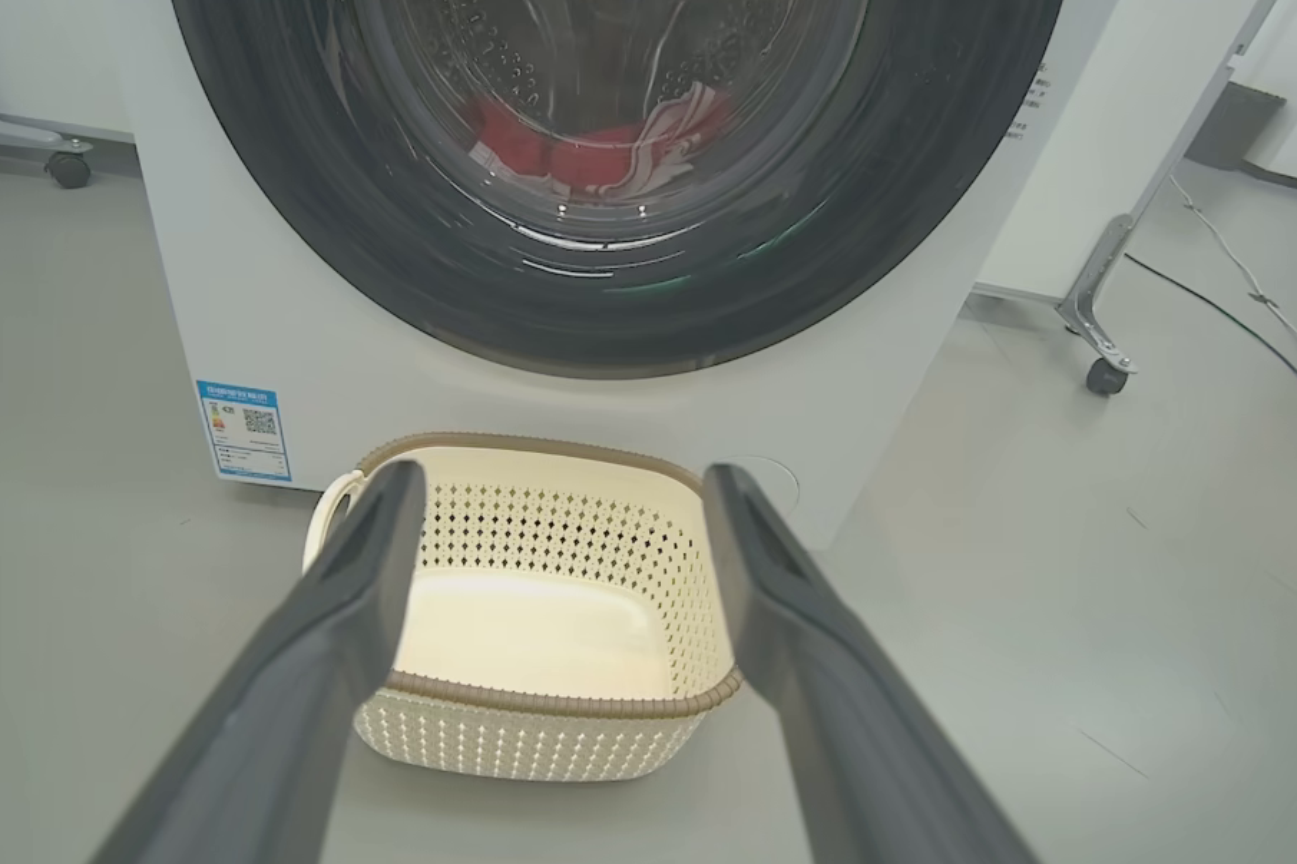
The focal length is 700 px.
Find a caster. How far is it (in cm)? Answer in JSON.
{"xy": [69, 171], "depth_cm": 91.9}
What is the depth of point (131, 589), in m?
0.523
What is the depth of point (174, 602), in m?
0.521
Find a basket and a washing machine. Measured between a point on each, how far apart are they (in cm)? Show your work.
Basket: at (548, 529), depth ≈ 55.5 cm
Washing machine: at (592, 121), depth ≈ 47.4 cm
Gap in the image plane ≈ 29.8 cm
Depth gap = 55.5 − 47.4 = 8.1 cm
Distance = √(gap in the image plane² + depth gap²) = √(29.8² + 8.1²) = 30.9 cm
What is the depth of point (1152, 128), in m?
0.928
